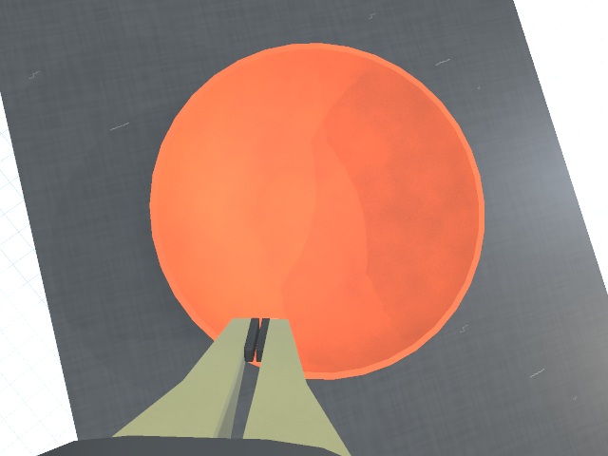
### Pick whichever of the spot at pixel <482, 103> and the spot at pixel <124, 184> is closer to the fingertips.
The spot at pixel <124, 184>.

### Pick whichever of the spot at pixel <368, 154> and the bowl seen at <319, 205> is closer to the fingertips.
The bowl seen at <319, 205>.

